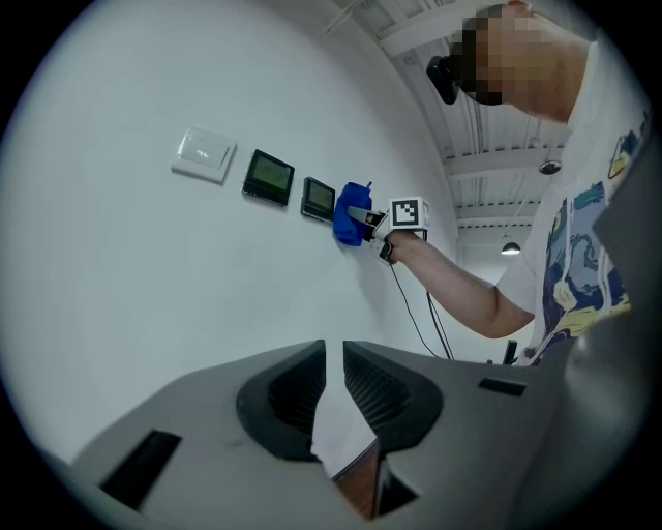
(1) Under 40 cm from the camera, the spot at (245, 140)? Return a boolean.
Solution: True
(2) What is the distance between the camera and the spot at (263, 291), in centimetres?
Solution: 25.9 cm.
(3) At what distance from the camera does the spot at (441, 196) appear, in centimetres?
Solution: 171.2 cm.
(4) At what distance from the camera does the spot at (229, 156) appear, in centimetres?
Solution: 20.1 cm.
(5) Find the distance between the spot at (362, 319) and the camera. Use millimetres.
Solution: 454 mm.
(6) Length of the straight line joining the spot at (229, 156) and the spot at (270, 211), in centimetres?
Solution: 12.0 cm.
